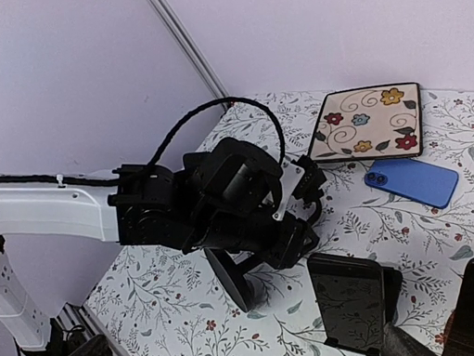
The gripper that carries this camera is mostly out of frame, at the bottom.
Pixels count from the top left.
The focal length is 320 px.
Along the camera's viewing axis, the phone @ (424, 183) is 421 millimeters out.
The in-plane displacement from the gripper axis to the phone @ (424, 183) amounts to 271 millimeters right and 81 millimeters down.
